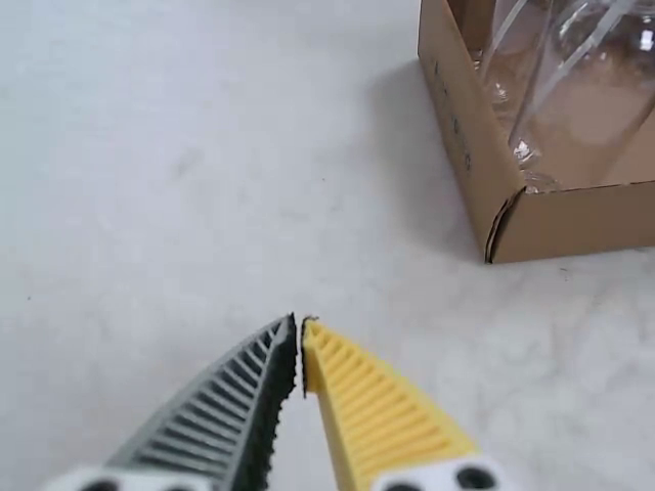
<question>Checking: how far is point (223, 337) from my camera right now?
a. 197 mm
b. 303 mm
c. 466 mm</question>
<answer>a</answer>
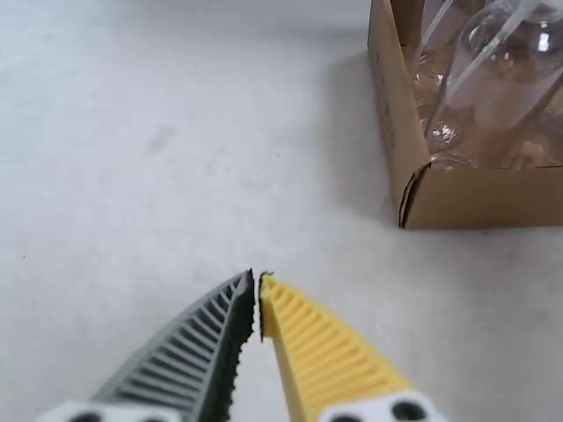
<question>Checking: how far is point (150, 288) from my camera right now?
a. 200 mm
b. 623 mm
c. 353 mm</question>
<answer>a</answer>
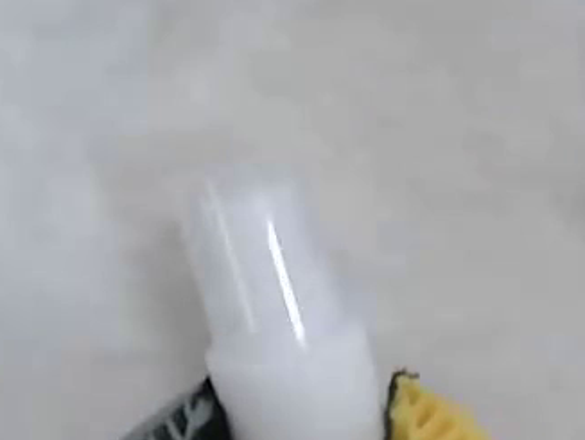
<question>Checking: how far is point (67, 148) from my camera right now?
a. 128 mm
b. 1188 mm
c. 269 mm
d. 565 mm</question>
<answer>a</answer>
